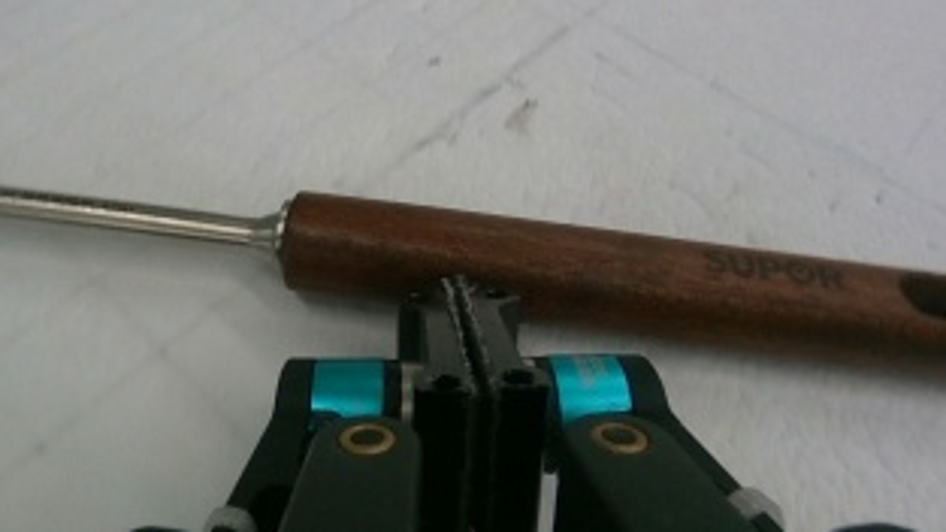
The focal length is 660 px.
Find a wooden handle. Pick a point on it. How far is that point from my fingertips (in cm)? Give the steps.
Where the fingertips would meet: pixel (435, 349), depth ≈ 11.2 cm
Wooden handle: pixel (778, 303), depth ≈ 10.6 cm
Forward = object depth − fingertip depth = 10.6 − 11.2 = -0.6 cm
Right of the fingertips ≈ 5.5 cm
Down from the fingertips ≈ -0.8 cm
Total distance = √(forward² + right² + down²) = √((-0.6)² + 5.5² + (-0.8)²) = 5.6 cm
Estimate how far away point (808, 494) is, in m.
0.099
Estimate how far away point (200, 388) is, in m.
0.107
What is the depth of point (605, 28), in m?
0.156
